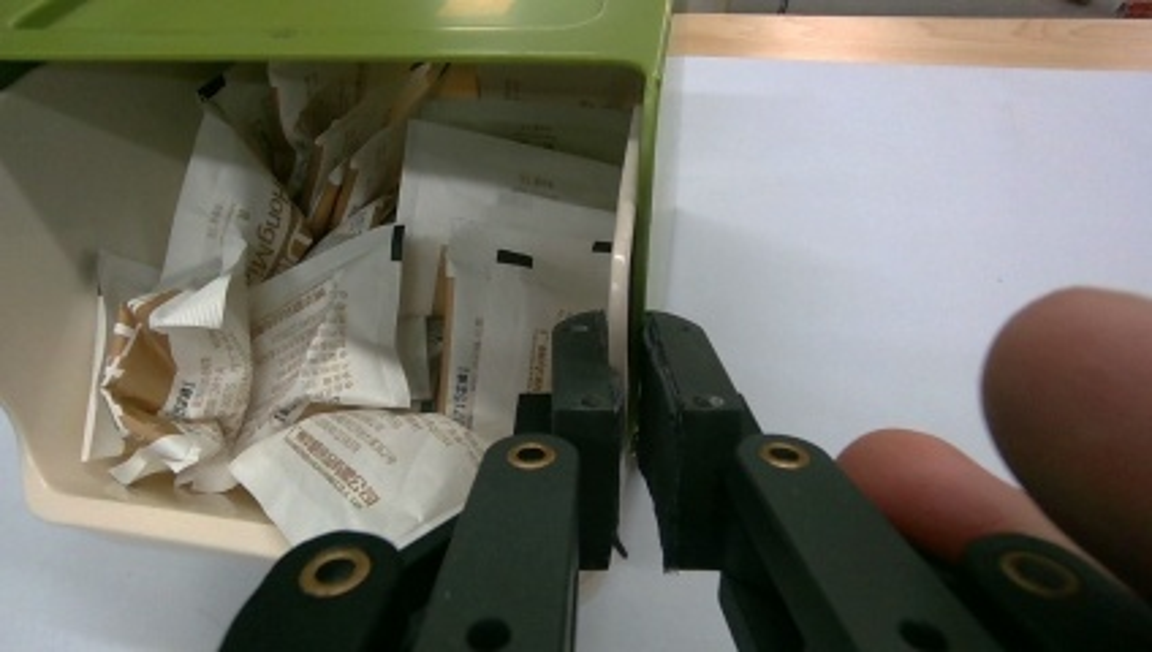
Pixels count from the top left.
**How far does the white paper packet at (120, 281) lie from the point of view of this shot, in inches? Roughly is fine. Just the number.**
5

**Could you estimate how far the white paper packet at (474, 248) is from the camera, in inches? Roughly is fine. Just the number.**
5

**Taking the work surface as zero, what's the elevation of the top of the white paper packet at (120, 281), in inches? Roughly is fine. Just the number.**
3

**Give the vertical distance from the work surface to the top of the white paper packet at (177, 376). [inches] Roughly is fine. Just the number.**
3

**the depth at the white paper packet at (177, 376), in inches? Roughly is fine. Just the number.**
5

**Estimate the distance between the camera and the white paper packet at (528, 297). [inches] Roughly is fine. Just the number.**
5

